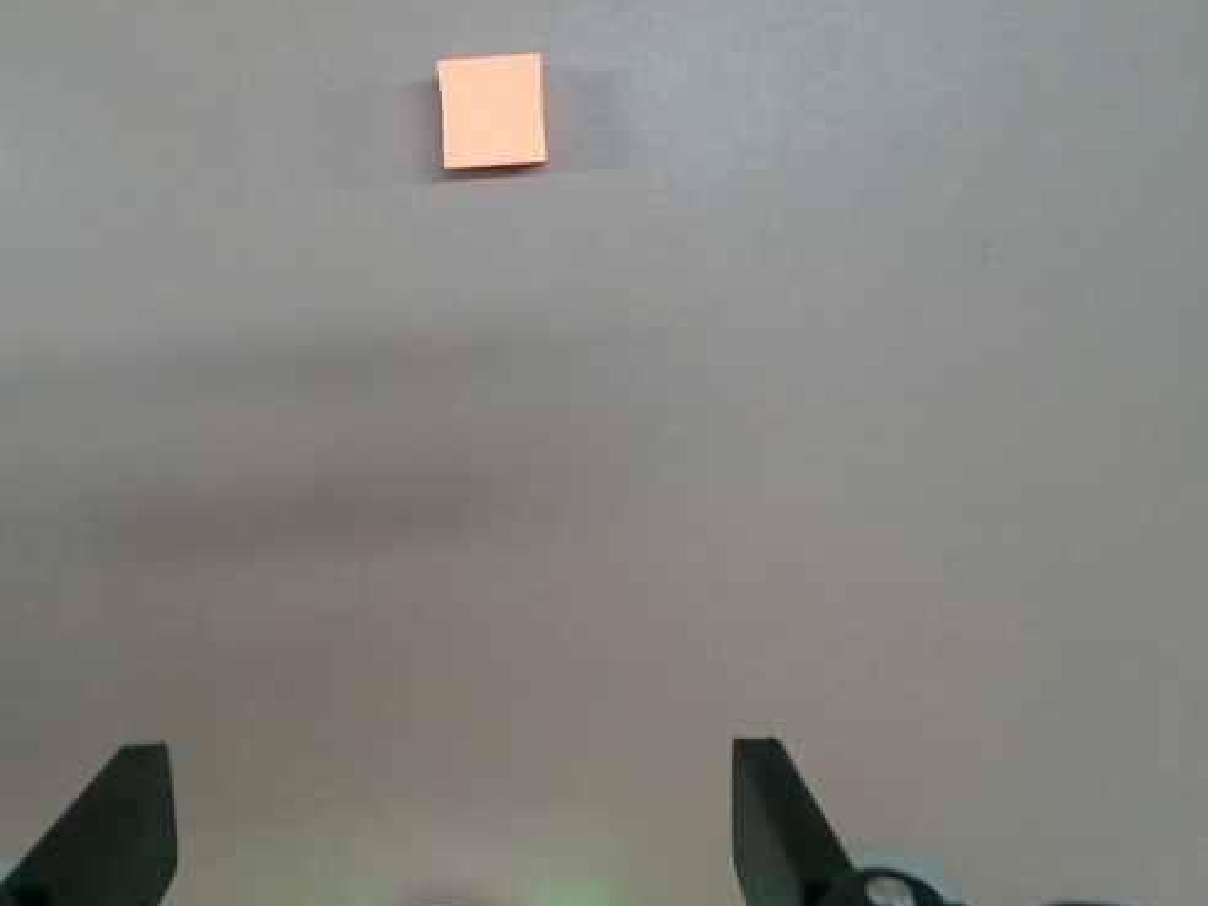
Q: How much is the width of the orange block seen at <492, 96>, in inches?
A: 2.3 in
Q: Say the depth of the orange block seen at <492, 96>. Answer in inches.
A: 21.7 in
